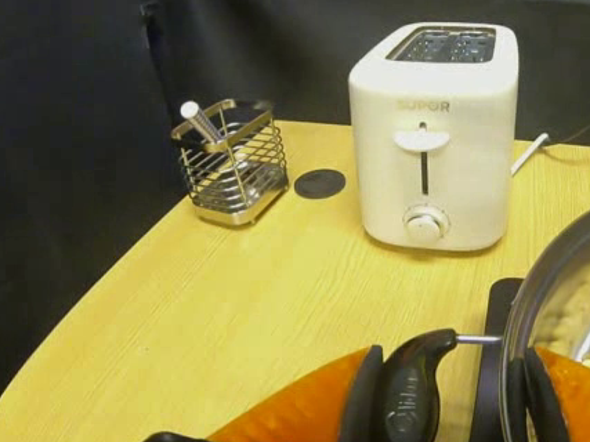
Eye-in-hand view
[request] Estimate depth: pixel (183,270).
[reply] Maybe 0.355 m.
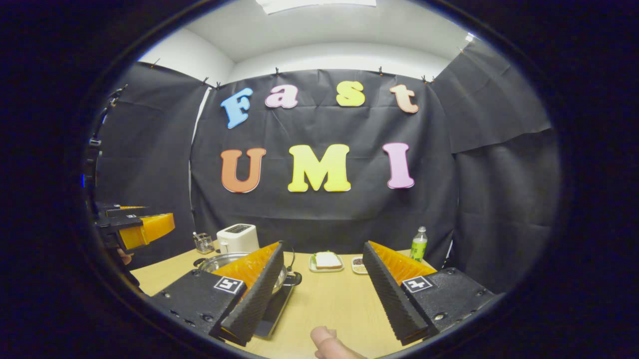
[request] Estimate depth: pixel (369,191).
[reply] Maybe 0.864 m.
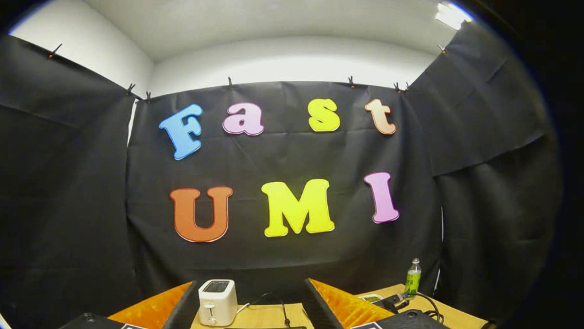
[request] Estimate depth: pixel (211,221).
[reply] Maybe 0.872 m.
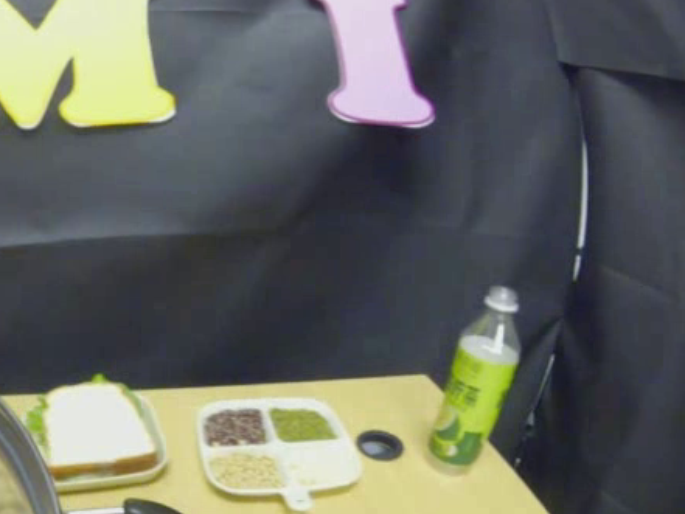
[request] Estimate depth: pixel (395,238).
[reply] Maybe 0.798 m.
